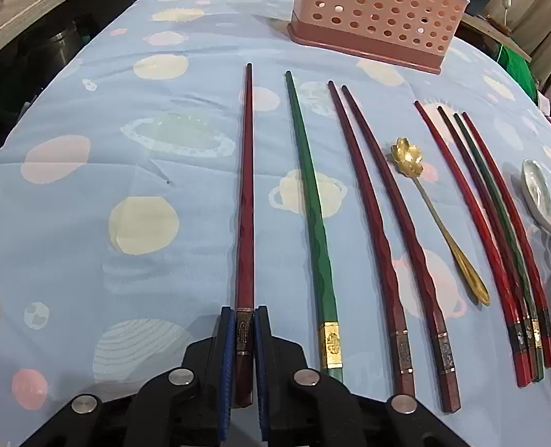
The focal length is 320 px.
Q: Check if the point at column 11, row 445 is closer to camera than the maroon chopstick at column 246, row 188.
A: yes
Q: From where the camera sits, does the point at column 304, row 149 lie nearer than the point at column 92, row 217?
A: no
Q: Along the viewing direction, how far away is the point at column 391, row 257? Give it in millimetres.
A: ~156 mm
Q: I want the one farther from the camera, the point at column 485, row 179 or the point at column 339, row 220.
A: the point at column 485, row 179
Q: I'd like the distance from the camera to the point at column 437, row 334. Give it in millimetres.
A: ~134 mm
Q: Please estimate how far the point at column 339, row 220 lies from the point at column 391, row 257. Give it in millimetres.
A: ~34 mm
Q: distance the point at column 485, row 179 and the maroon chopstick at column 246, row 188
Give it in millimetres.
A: ~194 mm
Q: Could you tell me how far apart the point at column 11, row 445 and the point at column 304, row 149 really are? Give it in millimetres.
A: ~221 mm
